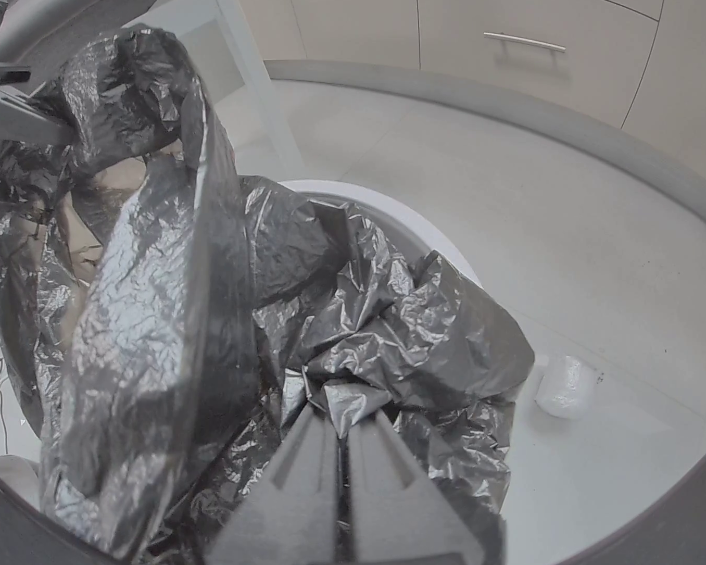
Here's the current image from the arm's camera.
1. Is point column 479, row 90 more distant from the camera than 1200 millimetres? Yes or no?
no
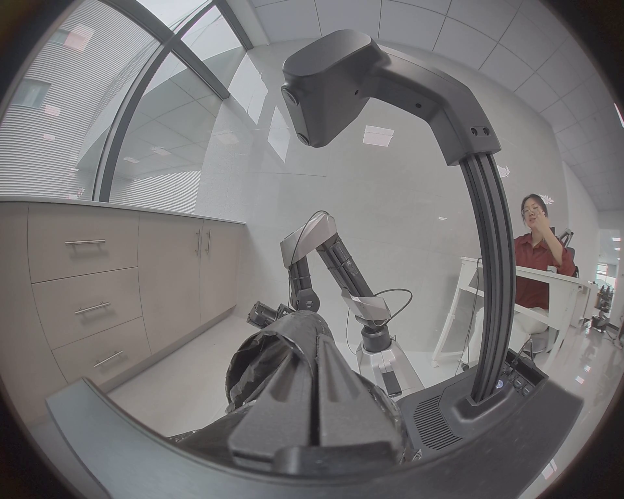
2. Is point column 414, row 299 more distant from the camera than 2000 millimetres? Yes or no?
no
